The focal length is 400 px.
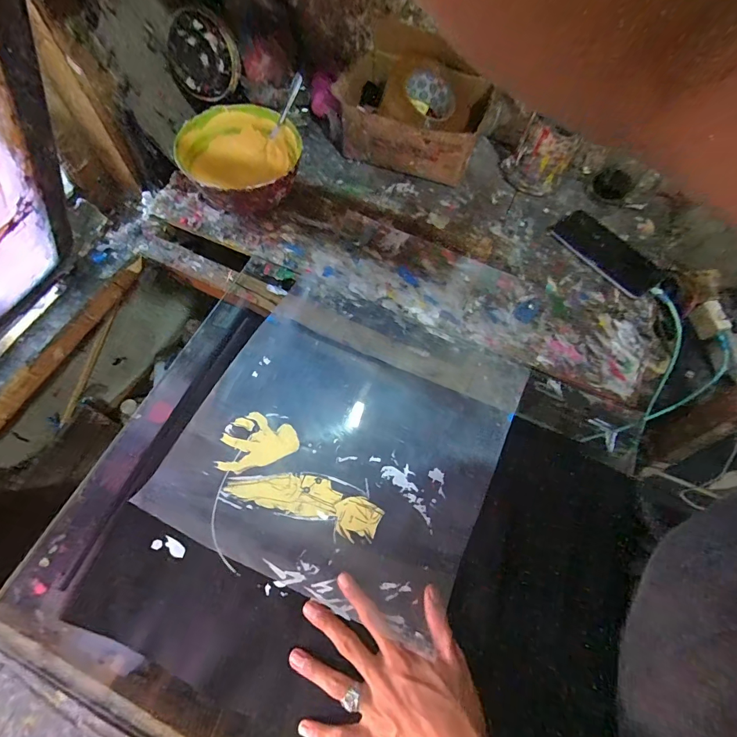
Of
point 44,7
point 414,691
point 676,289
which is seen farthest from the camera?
point 676,289

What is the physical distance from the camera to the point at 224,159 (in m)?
0.595

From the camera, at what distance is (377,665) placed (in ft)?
1.182

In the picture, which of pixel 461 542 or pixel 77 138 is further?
pixel 77 138

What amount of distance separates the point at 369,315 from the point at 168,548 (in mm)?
351

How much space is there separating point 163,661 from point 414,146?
2.251 ft

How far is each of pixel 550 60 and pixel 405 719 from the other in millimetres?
624

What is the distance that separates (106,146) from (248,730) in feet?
2.652

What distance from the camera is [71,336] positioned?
53.6 cm

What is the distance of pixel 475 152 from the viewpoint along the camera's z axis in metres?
0.580

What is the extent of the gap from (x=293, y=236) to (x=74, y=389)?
51.3cm

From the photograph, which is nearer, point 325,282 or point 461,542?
point 461,542

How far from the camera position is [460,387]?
1.635 ft

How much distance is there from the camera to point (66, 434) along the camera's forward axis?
2.409ft

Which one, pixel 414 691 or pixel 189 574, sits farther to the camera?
pixel 189 574

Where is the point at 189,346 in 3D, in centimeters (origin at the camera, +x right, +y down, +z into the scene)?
(-23.3, -2.8, 52.1)

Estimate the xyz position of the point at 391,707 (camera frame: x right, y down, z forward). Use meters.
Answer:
(0.019, 0.287, 0.340)

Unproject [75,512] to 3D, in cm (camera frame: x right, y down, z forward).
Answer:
(-31.2, 15.3, 42.6)

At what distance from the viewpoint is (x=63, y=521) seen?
1.380ft

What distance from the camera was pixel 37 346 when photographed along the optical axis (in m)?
0.509

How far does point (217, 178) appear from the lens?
594mm

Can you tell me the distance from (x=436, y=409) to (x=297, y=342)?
0.632 feet

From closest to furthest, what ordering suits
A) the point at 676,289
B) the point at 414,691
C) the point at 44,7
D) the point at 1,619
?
the point at 414,691, the point at 1,619, the point at 44,7, the point at 676,289
